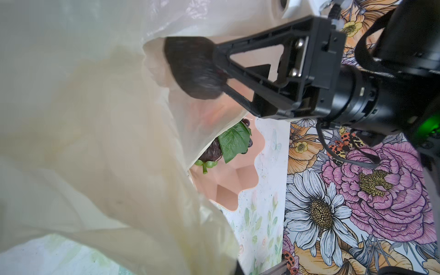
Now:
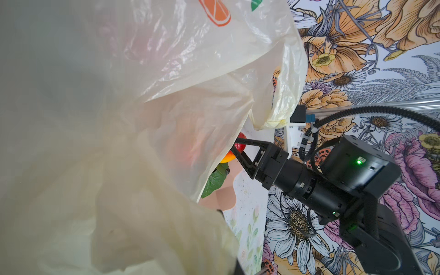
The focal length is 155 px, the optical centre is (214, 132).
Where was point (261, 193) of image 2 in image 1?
[279, 181]
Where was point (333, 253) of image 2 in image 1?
[362, 243]
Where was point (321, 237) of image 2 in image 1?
[348, 226]
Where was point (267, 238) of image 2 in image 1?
[286, 229]
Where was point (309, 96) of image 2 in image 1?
hidden
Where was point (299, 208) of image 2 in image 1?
[321, 197]
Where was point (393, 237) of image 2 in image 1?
moved
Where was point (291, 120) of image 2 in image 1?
moved
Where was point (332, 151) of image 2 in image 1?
moved
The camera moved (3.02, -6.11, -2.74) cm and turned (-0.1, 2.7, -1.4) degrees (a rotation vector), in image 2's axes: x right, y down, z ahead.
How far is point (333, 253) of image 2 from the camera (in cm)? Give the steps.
In image 1: (362, 243)
Lens distortion: small, but non-square pixels can throw off triangulation
Estimated depth ≈ 62.5 cm
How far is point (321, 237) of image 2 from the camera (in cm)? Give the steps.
In image 1: (348, 226)
Lens distortion: small, but non-square pixels can throw off triangulation
Estimated depth ≈ 66.0 cm
